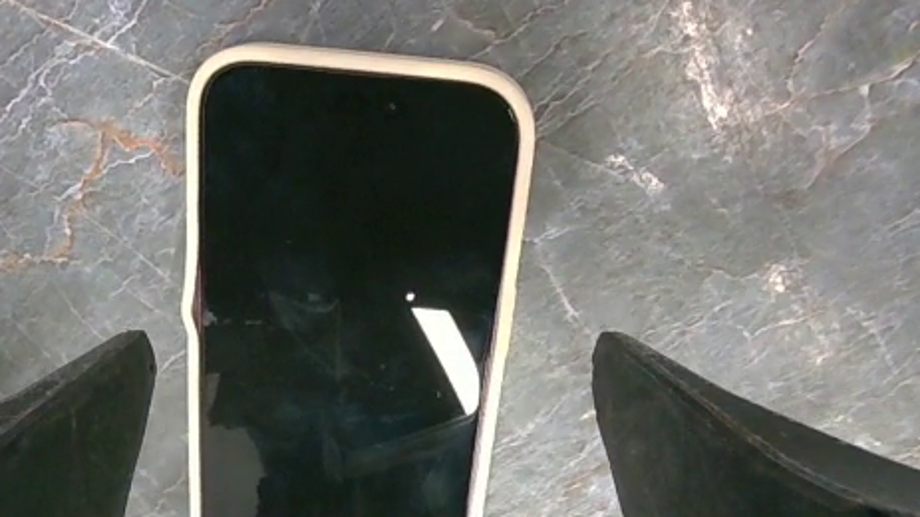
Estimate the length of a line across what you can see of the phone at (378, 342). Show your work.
Real size ≈ 7.6 cm
Edges: (185, 324), (506, 355)
Size in pixels = √((506 − 185)² + (355 − 324)²) = 322 px
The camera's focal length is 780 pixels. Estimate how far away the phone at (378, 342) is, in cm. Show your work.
Distance = focal length × real size / size in pixels = 780 × 7.6 / 322 = 18.4 cm
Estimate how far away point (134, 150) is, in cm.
18.5
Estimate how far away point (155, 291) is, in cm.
19.7
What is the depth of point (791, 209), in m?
0.170
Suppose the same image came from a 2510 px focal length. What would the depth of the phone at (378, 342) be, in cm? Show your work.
Distance = focal length × real size / size in pixels = 2510 × 7.6 / 322 = 59.2 cm
